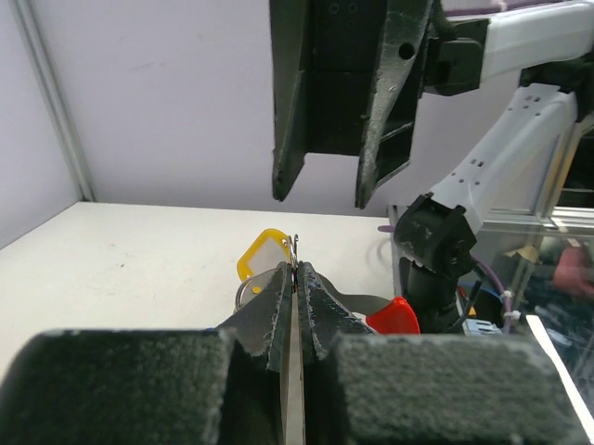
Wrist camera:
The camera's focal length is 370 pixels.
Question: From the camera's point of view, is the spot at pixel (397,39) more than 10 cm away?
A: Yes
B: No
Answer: A

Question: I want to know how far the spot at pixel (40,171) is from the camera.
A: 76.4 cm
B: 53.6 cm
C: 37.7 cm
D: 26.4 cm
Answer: A

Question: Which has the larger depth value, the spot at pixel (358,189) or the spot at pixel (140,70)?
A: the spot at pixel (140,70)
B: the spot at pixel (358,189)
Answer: A

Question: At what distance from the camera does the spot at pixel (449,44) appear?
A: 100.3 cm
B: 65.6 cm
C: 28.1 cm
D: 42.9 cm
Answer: C

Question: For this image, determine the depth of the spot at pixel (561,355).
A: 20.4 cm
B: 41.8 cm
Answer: B

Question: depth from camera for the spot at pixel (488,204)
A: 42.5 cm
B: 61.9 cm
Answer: A

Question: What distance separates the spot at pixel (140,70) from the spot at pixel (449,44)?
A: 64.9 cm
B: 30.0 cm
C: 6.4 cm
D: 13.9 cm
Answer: A

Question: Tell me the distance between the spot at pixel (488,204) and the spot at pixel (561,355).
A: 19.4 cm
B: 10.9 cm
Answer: A

